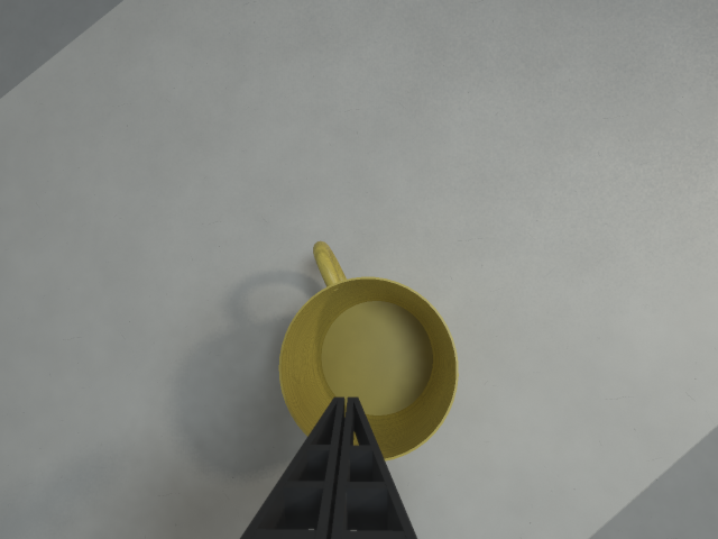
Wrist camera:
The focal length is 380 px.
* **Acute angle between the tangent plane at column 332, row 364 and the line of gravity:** 90 deg
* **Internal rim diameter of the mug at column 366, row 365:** 10cm
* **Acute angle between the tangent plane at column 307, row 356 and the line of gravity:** 5 deg
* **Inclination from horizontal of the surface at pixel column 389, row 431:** 86 deg
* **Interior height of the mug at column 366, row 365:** 9cm
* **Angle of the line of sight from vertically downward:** 12 deg
